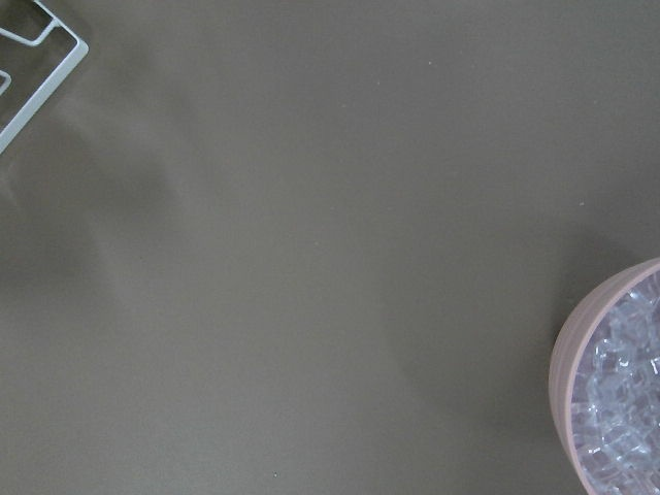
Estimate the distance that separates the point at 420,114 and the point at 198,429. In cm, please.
30.5
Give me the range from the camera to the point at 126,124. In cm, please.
37.5
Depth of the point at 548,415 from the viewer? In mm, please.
384
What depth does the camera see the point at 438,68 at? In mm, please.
371
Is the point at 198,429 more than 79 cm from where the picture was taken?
No.
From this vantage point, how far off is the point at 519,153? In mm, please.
374
